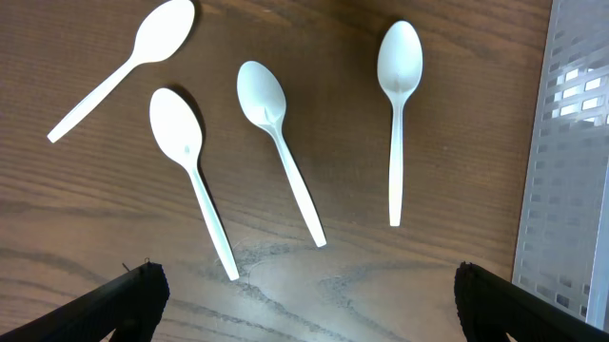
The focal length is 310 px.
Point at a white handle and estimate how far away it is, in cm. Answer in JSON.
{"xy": [210, 215], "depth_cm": 26.2}
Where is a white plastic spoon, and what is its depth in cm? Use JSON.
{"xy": [401, 53], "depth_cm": 25.3}
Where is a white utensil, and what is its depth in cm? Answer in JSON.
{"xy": [166, 27], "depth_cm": 25.4}
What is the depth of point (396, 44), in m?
0.252
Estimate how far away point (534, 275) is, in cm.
23.8
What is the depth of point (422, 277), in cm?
26.4
